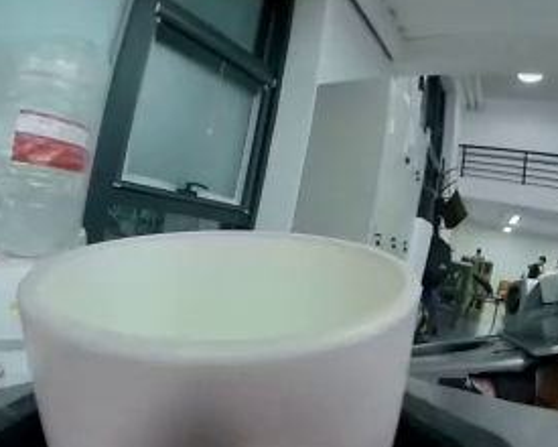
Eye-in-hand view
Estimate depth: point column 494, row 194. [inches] Roughly 255.8 in.
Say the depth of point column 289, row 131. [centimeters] Roughly 168.3 cm.
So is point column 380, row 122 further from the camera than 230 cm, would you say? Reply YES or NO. NO.
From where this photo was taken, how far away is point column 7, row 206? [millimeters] Roughly 412 mm.
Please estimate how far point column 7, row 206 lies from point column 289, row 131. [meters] Roughly 1.462 m.
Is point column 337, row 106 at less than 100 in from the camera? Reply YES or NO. YES.
